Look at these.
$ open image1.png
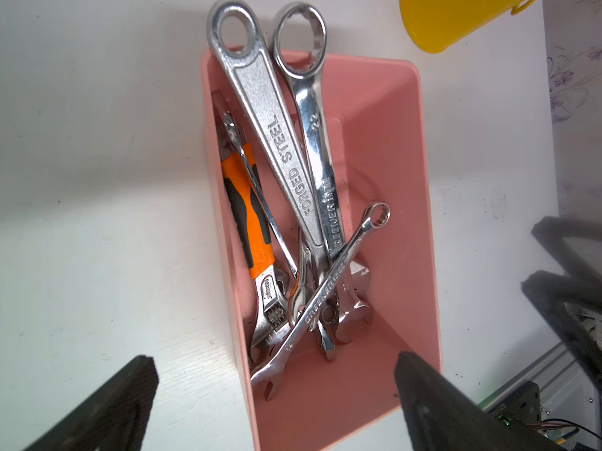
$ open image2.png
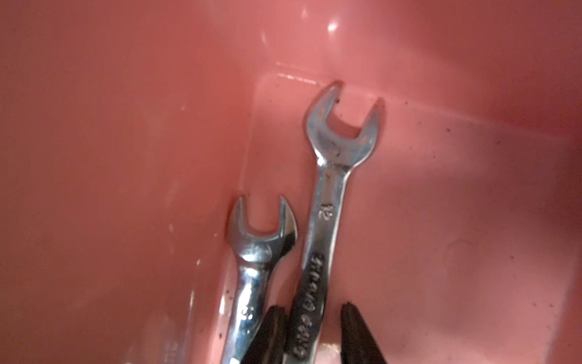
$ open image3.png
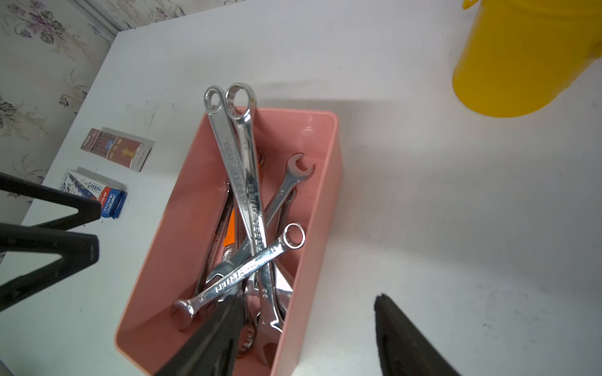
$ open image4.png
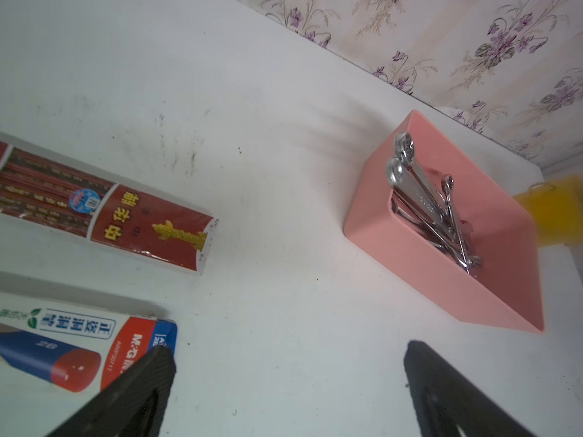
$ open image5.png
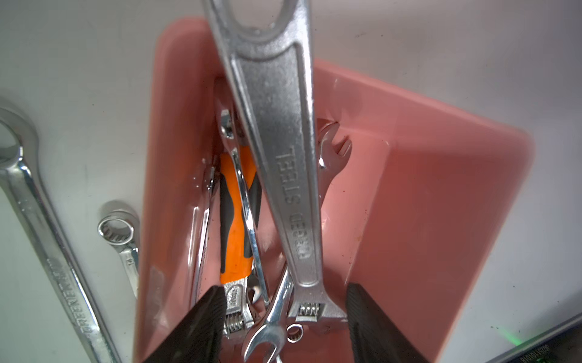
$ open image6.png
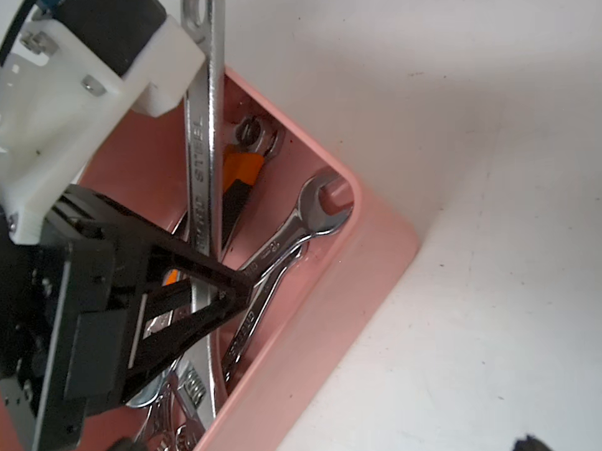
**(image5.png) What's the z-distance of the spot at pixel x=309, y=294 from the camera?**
Around 5.9 inches

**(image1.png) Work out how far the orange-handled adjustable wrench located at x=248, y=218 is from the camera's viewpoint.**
Around 7.7 inches

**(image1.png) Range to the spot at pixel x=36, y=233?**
Around 6.0 inches

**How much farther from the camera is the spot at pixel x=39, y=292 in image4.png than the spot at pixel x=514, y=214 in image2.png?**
3.6 inches

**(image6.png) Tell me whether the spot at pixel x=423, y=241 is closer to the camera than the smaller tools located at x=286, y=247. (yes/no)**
Yes

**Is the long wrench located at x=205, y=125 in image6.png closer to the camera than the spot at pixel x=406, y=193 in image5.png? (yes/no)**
No

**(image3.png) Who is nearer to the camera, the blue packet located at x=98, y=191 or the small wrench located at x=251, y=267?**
The small wrench

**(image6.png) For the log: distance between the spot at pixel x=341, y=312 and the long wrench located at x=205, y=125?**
Around 3.9 inches

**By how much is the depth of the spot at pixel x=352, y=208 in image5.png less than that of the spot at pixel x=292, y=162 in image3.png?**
3.3 inches

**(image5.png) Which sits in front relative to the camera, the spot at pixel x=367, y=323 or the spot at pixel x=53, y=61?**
The spot at pixel x=367, y=323

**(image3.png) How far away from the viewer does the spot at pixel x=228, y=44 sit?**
Around 16.1 inches

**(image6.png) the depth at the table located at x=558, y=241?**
Around 6.9 inches

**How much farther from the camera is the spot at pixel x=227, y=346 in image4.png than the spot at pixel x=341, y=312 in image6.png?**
1.2 inches

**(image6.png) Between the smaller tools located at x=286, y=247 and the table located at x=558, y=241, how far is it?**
Around 5.4 inches

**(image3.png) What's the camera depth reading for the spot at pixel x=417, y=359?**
Around 2.4 inches

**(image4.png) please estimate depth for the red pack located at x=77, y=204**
Around 7.7 inches

